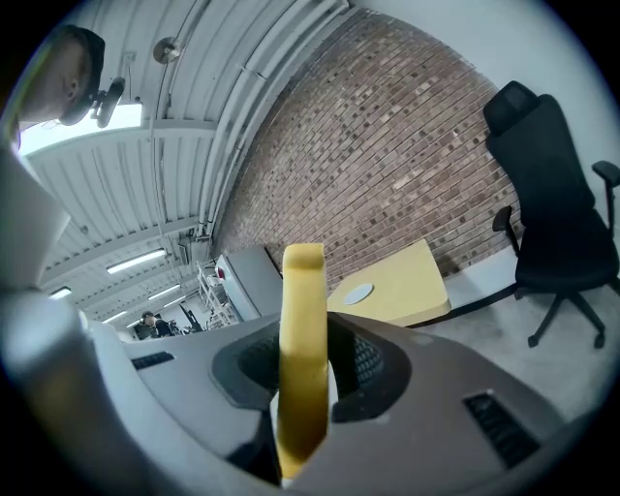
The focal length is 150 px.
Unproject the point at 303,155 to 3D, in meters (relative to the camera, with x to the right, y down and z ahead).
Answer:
(-0.076, -0.825, 1.244)

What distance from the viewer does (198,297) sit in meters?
4.601

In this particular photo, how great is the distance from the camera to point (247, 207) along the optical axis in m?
2.060

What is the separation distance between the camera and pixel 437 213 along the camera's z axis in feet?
2.602

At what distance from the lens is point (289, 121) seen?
120.6 centimetres

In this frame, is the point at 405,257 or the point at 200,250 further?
the point at 200,250

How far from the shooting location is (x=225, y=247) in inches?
123.86

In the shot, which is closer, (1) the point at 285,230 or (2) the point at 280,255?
(1) the point at 285,230

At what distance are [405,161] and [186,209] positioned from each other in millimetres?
3553

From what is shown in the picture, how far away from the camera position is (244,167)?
1834 mm

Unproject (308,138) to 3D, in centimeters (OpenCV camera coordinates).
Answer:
(-3.0, -95.6, 115.6)

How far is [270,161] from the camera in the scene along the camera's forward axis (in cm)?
150.8

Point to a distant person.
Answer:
(162, 326)

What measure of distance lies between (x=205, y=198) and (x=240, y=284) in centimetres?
148.5

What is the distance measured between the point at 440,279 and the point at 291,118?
1.685m

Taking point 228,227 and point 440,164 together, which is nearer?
point 440,164

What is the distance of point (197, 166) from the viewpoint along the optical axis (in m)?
1.756

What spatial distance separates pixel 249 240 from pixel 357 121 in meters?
2.160
